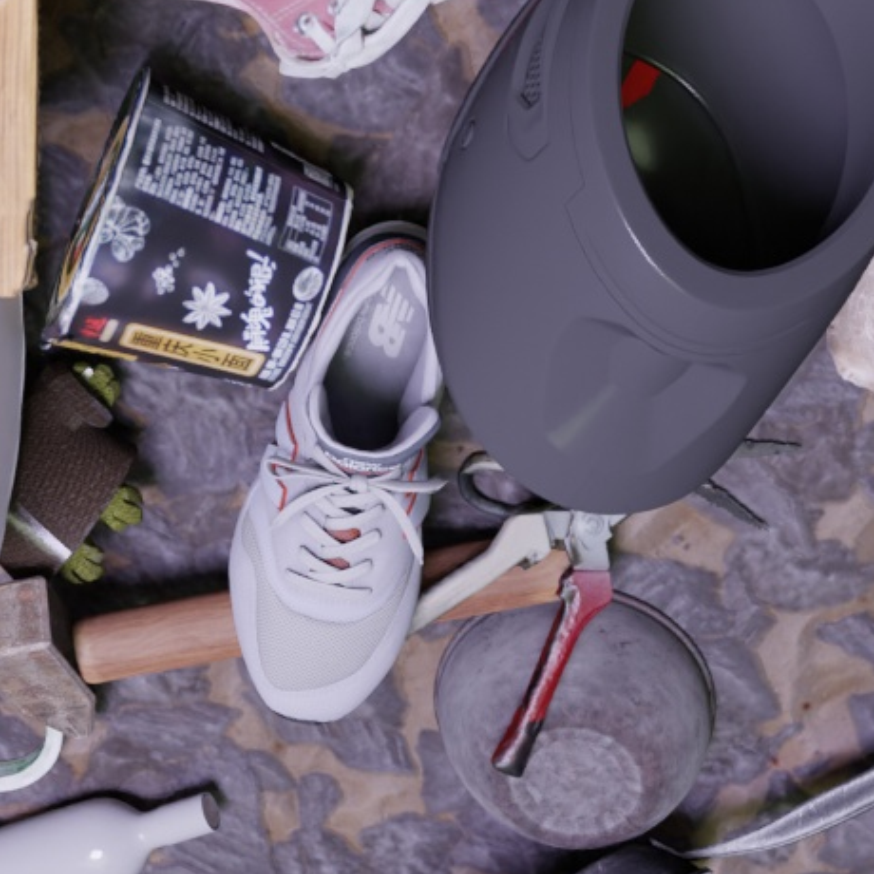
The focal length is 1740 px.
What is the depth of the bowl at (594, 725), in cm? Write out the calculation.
Opposite edges: (434, 710), (715, 710)
Real size ≈ 14.3 cm
Size in pixels = 715 - 434 = 281 px
Distance = focal length * real size / size in pixels = 1740 * 14.3 / 281 = 88.5 cm
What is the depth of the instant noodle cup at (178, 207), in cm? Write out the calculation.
Opposite edges: (156, 76), (46, 348)
Real size ≈ 13.4 cm
Size in pixels = sqrt((156 - 46)^2 + (348 - 76)^2) = 293 px
Distance = focal length * real size / size in pixels = 1740 * 13.4 / 293 = 79.6 cm
